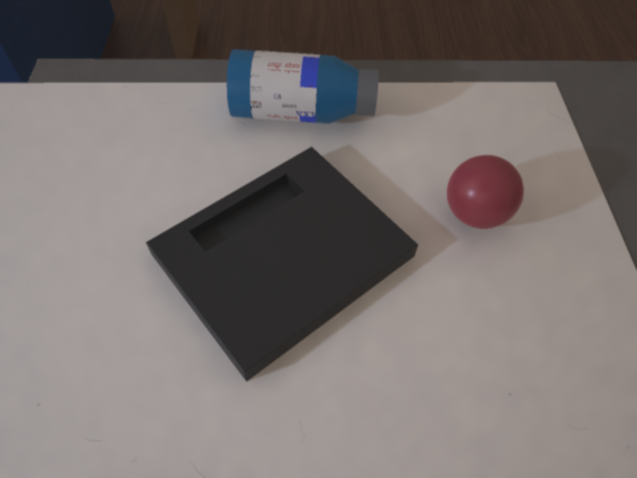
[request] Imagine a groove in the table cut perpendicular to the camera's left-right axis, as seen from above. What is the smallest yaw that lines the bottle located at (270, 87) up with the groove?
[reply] Approximately 88 deg
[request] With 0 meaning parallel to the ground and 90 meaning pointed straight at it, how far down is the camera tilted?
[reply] Approximately 56 deg
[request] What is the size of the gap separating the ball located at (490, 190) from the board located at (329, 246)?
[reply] Approximately 3.0 centimetres
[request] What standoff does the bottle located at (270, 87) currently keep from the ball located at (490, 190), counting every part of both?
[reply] Approximately 6.9 centimetres
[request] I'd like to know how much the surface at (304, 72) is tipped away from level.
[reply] Approximately 23 deg
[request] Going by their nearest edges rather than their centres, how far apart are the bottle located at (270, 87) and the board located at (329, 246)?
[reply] Approximately 2.2 centimetres
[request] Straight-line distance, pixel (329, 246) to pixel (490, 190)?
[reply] Approximately 9.2 centimetres
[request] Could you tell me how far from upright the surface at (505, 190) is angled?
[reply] Approximately 51 deg
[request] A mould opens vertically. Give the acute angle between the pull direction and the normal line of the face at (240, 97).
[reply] Approximately 71 deg
